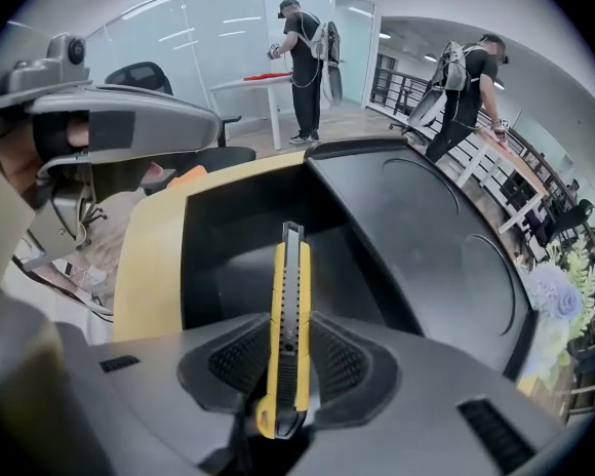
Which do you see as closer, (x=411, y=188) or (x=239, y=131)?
(x=411, y=188)

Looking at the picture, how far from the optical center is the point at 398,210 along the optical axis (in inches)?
3.99

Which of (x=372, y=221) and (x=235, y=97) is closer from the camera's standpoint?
(x=372, y=221)

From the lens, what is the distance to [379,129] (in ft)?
6.914

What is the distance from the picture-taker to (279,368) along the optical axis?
0.282 feet

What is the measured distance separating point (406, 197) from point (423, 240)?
39 millimetres

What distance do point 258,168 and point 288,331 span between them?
225 mm

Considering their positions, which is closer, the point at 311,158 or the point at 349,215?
the point at 349,215

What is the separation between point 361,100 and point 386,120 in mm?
903

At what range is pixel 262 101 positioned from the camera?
2140mm

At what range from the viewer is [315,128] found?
165.3 cm

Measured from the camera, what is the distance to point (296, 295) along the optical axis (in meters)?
0.106

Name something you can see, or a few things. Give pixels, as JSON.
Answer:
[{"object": "open black box", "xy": [227, 255]}]

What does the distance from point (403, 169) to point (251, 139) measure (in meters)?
2.367

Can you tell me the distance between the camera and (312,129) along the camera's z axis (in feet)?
5.401

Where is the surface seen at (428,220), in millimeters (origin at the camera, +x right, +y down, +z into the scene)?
(99, -14, 99)

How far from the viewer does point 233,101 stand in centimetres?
197.5

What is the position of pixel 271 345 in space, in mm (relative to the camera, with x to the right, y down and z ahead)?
(-17, 74, 93)
